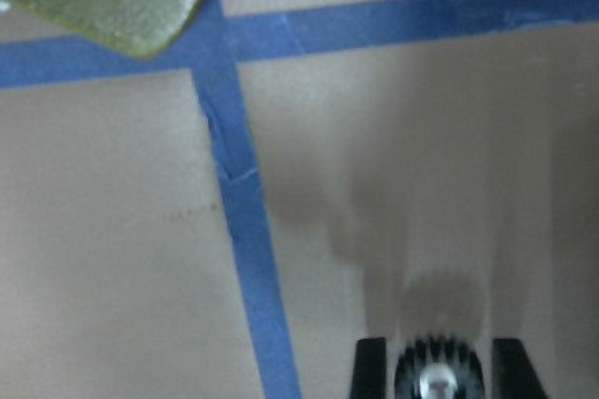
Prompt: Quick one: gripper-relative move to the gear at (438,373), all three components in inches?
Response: left: 0.0, up: 0.1, back: 0.2

